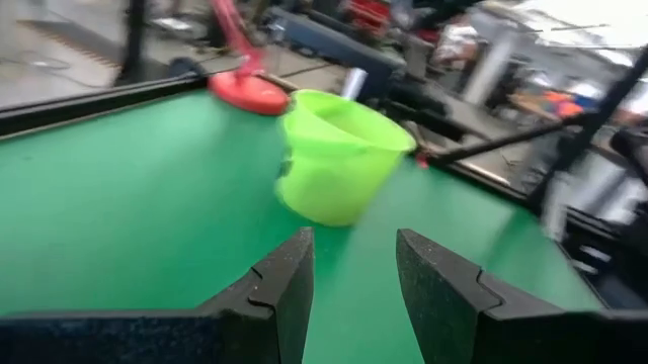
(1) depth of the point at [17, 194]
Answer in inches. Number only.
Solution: 10
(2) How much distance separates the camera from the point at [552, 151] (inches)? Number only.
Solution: 31
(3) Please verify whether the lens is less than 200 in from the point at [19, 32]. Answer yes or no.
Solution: yes
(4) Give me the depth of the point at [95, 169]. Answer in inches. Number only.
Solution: 12
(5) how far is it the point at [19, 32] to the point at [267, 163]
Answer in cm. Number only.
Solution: 369
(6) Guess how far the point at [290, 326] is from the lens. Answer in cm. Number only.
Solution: 7
